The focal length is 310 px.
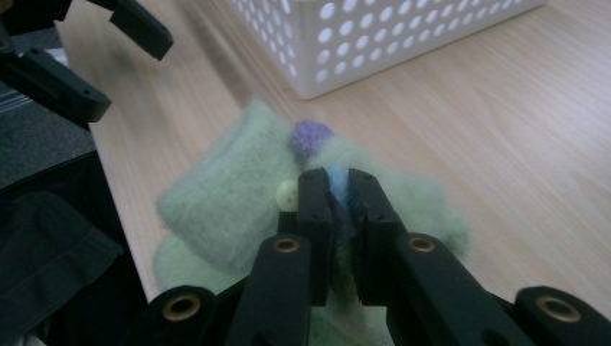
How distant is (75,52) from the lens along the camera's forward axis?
0.260m

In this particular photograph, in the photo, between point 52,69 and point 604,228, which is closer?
point 52,69

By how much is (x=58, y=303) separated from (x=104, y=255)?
0.042m

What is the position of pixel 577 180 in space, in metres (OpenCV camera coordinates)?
(0.171, 0.005, 0.196)

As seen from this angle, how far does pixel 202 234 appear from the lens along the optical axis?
105 mm

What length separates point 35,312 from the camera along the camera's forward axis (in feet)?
0.711

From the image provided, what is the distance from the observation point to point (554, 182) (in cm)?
19.5

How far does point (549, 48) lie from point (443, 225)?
8.55 inches

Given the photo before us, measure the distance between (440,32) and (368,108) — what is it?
87 millimetres

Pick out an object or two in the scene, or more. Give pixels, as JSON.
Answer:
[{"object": "purple tuft", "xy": [310, 136]}]

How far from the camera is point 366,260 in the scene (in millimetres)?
78

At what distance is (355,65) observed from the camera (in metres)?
0.222

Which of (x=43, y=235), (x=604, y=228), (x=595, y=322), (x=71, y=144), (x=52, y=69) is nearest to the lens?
(x=595, y=322)

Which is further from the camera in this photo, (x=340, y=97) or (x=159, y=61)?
(x=159, y=61)

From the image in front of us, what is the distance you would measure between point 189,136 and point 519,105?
0.238m

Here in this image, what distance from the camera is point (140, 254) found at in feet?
0.567

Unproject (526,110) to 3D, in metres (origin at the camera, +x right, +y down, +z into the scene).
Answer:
(0.161, -0.045, 0.226)

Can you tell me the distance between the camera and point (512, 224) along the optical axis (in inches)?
7.12
